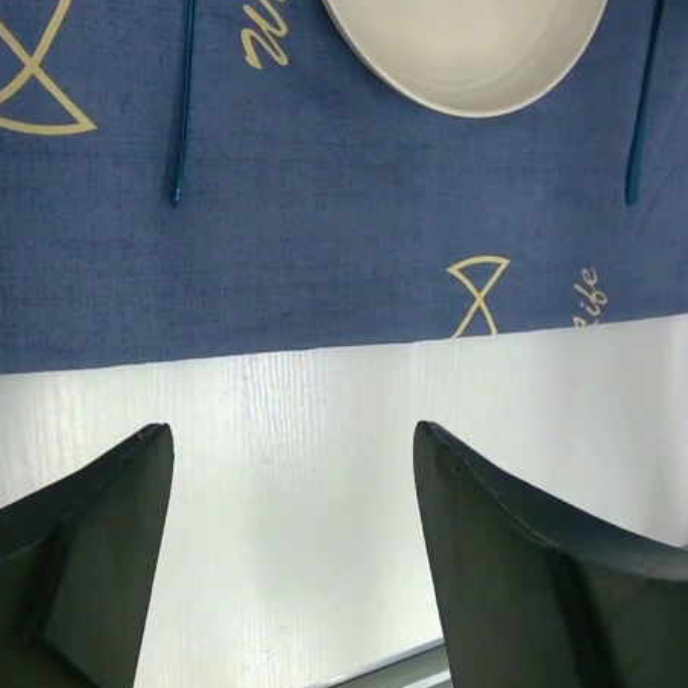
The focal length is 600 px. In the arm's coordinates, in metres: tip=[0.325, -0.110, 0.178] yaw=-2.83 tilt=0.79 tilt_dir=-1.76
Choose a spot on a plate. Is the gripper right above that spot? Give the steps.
Plate: at (470, 55)
Where the gripper would land: (153, 343)
Error right in the picture ~ 0.176 m
Error up in the picture ~ 0.148 m
Picture right, in the arm's axes = (cos(yaw), sin(yaw)) = (cos(-2.83), sin(-2.83)) = (-0.952, -0.307)
Picture up, in the arm's axes = (-sin(yaw), cos(yaw)) = (0.307, -0.952)
Move = error right * picture right + error up * picture up = 0.176 * (-0.952, -0.307) + 0.148 * (0.307, -0.952) = (-0.122, -0.195) m
Target = tip + move = (0.325, -0.110) + (-0.122, -0.195) = (0.203, -0.305) m
Length of the move = sqrt((-0.122)**2 + (-0.195)**2) = 0.230 m
Lined up (within 0.02 m)? 0.230 >= 0.02, so no
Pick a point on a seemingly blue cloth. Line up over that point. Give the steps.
Seemingly blue cloth: at (348, 214)
Where the gripper would land: (153, 343)
Error right in the picture ~ 0.106 m
Error up in the picture ~ 0.062 m
Picture right, in the arm's axes = (cos(yaw), sin(yaw)) = (cos(-2.83), sin(-2.83)) = (-0.952, -0.307)
Picture up, in the arm's axes = (-sin(yaw), cos(yaw)) = (0.307, -0.952)
Move = error right * picture right + error up * picture up = 0.106 * (-0.952, -0.307) + 0.062 * (0.307, -0.952) = (-0.082, -0.092) m
Target = tip + move = (0.325, -0.110) + (-0.082, -0.092) = (0.243, -0.202) m
Length of the move = sqrt((-0.082)**2 + (-0.092)**2) = 0.123 m
Lined up before the move (within 0.02 m)? 0.123 >= 0.02, so no
